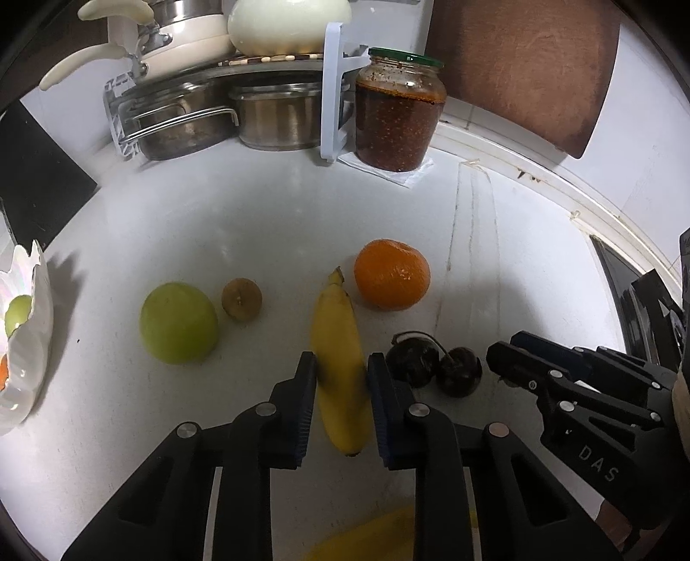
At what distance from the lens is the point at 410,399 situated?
85 millimetres

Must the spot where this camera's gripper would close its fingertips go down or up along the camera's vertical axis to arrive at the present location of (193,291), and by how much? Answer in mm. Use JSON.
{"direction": "up", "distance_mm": 36}

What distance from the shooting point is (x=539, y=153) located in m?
0.289

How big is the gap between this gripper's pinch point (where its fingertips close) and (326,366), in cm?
1.3

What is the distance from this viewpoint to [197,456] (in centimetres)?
5.7

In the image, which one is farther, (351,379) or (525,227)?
(525,227)

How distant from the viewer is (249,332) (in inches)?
6.15

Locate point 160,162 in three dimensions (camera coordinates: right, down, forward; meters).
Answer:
(-0.278, -0.201, 0.299)

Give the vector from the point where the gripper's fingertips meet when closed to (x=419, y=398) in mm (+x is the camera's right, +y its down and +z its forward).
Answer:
(45, 25, 8)

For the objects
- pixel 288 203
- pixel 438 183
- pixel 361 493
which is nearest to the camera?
pixel 361 493

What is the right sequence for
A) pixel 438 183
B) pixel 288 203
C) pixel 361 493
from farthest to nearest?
pixel 438 183 > pixel 288 203 > pixel 361 493

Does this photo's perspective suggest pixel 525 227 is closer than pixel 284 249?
No

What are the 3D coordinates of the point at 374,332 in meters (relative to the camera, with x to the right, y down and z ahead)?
(0.020, 0.024, 0.163)

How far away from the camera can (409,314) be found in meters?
0.172

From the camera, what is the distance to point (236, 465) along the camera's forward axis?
5.3 centimetres

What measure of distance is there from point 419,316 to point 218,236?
0.565ft

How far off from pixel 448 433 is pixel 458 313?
0.415 feet

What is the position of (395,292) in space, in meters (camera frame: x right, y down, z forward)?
(0.030, 0.000, 0.150)

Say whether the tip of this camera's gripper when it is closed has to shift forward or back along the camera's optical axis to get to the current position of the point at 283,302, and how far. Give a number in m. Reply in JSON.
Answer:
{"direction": "forward", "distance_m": 0.040}

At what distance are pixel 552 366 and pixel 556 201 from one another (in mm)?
385

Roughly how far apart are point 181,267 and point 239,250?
50mm

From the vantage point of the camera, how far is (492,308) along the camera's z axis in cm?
18.1

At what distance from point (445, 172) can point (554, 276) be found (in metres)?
0.191

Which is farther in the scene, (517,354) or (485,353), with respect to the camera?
(485,353)

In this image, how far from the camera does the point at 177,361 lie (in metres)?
0.123

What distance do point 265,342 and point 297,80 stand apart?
280 mm

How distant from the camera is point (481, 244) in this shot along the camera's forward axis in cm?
22.4
